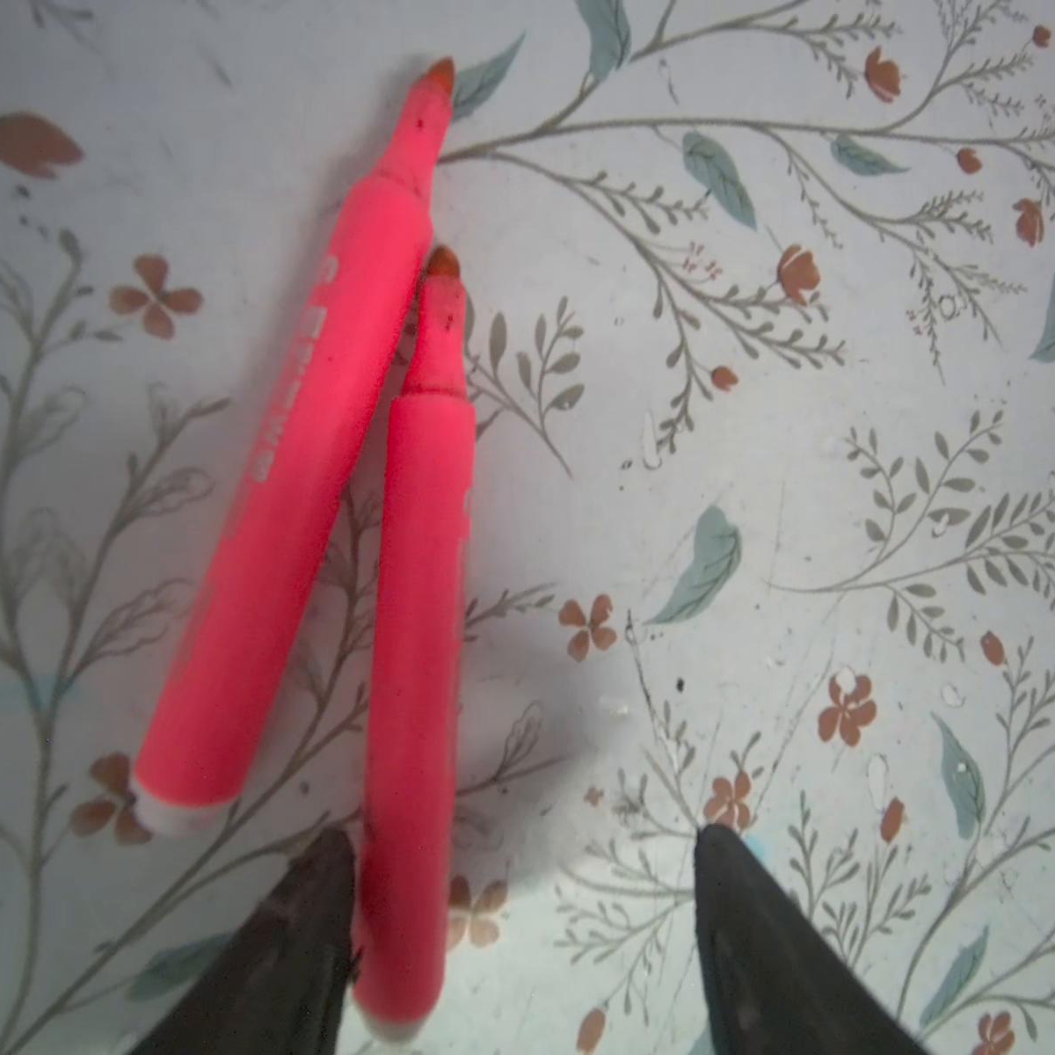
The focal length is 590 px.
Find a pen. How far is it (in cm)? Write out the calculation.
Location: (273, 543)
Endpoints: (168, 833), (451, 64)
Span in the image = √((451 - 168)² + (833 - 64)²) = 819 px
Real span ≈ 12.9 cm
Depth = focal length × real span / span in the image = 590 × 12.9 / 819 = 9.3 cm
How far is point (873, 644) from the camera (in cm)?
14.0
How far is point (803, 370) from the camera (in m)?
0.134
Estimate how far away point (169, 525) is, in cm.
9.7
